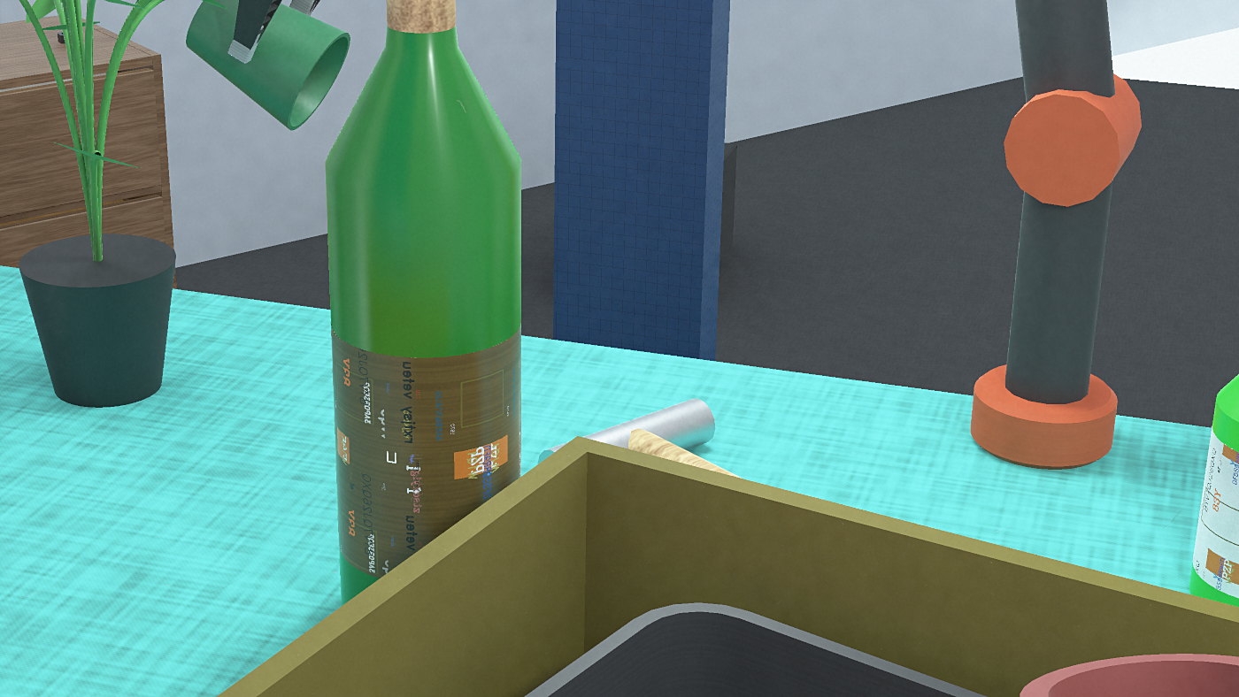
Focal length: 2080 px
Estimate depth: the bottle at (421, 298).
~91.4 cm
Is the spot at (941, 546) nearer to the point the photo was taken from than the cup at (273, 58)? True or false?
True
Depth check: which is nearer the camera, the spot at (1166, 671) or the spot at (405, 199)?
The spot at (1166, 671)
